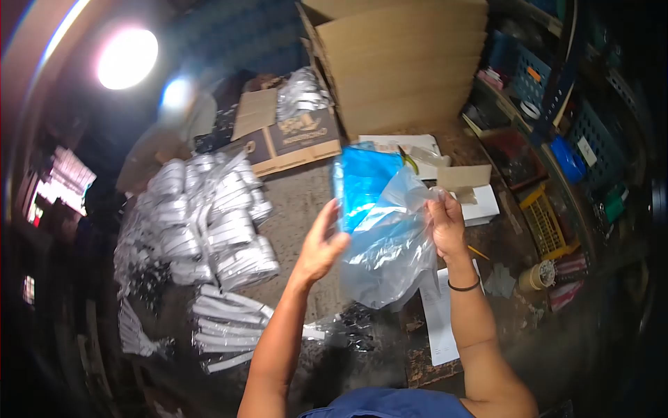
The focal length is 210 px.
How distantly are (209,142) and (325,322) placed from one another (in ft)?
3.587

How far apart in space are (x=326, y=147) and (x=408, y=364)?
0.750 meters

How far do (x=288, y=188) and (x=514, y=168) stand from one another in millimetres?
1117

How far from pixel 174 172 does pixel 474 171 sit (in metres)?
1.044

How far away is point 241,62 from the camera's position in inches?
46.06

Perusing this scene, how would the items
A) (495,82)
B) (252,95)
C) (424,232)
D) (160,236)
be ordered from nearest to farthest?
(424,232) < (495,82) < (160,236) < (252,95)

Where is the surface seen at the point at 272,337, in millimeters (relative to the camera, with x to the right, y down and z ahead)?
(-108, 213, 310)

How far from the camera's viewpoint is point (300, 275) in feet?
1.108

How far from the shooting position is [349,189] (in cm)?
70.9

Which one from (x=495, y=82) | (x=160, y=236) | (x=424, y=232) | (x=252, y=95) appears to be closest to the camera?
(x=424, y=232)

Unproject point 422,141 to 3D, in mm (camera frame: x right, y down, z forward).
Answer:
(361, -299, 810)

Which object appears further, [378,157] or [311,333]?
[378,157]

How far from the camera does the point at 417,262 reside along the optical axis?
0.326 meters

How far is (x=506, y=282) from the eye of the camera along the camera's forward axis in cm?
51.2

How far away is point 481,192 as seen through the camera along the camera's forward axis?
23.28 inches

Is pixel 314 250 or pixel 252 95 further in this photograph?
pixel 252 95

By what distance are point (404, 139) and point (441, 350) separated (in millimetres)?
793

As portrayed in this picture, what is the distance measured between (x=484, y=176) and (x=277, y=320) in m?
0.720

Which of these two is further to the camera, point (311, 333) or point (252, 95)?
point (252, 95)

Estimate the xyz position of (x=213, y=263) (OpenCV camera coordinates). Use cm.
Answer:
(-42.3, 17.6, 63.6)

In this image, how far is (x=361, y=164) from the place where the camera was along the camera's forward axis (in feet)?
2.442

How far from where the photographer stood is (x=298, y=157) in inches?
28.46

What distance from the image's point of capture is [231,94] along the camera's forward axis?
1.015m
